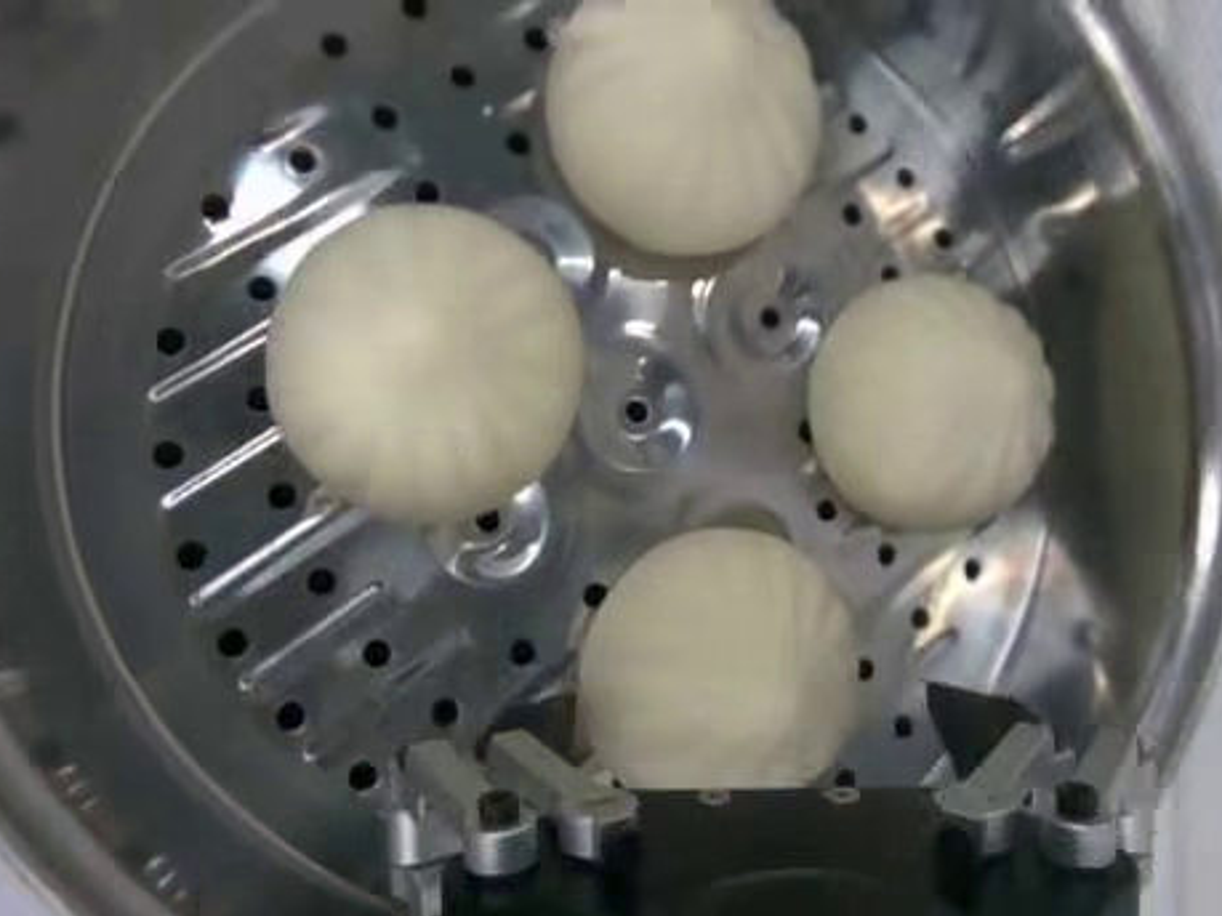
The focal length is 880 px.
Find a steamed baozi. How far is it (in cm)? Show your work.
Location: (421, 358)
Endpoints: (284, 293), (567, 434)
Span in pixels = sqrt((567 - 284)**2 + (434 - 293)**2) = 316 px
Real span ~ 7.0 cm
Depth = focal length * real span / span in pixels = 880 * 7.0 / 316 = 19.5 cm
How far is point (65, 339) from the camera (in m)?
0.202
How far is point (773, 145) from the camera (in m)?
0.226
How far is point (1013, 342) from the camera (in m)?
0.234
